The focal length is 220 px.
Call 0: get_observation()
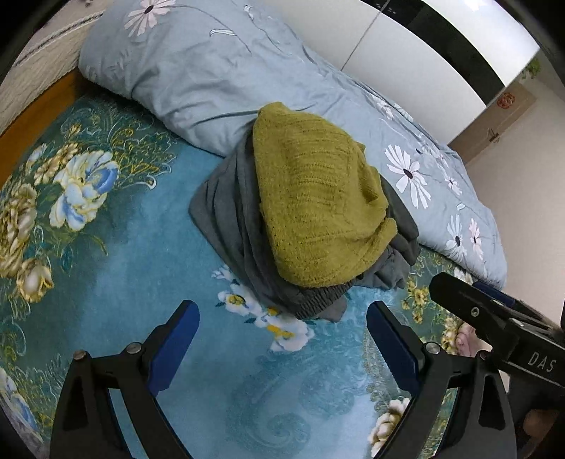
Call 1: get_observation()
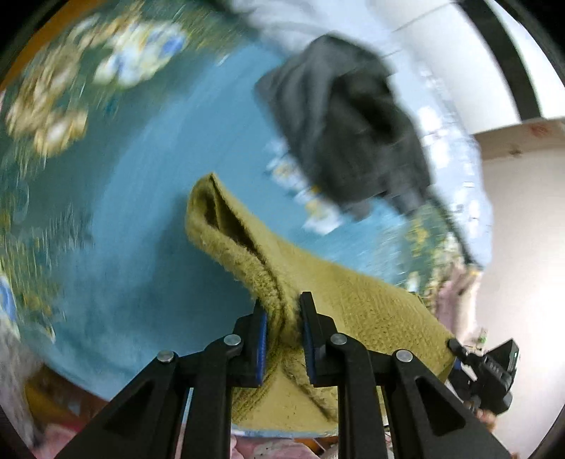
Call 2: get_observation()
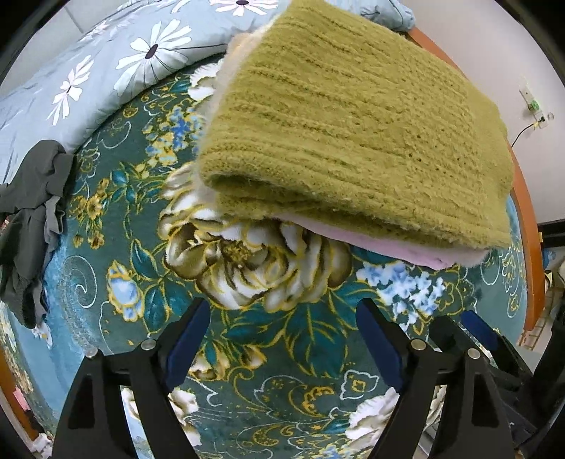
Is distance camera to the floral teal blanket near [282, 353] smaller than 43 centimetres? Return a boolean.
True
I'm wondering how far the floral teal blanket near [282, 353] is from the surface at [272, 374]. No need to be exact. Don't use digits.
Three centimetres.
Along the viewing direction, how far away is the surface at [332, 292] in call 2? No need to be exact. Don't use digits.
Twenty-five centimetres.
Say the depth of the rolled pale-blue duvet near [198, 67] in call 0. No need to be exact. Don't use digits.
Thirty-five centimetres.
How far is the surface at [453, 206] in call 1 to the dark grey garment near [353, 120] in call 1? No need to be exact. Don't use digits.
Sixty-five centimetres.
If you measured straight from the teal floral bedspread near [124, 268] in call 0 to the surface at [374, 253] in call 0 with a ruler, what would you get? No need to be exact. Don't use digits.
Forty-four centimetres.
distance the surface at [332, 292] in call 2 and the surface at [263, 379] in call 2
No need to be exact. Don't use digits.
Fourteen centimetres.
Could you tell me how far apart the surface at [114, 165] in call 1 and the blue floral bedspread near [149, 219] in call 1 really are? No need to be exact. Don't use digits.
Eleven centimetres.
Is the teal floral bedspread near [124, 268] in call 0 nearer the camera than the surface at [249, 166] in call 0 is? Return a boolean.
True
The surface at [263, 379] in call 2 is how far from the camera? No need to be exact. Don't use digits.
Twenty-four centimetres.
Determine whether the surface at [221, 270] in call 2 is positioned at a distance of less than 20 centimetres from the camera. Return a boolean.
False
